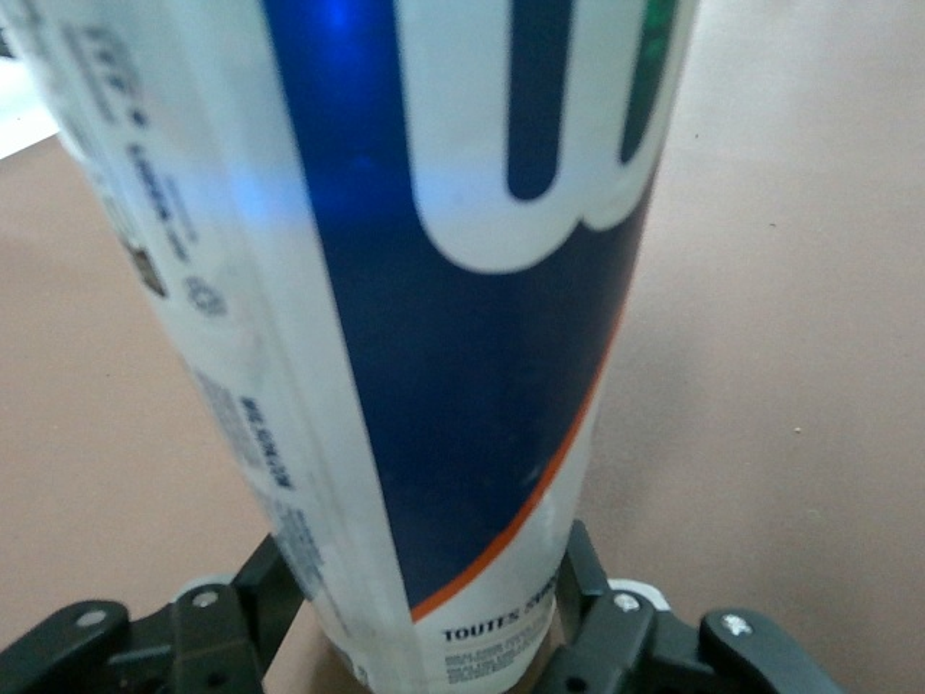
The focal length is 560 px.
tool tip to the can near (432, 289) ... 0.128 metres.
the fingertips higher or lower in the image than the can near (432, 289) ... Lower.
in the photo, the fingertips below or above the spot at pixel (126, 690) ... Above.
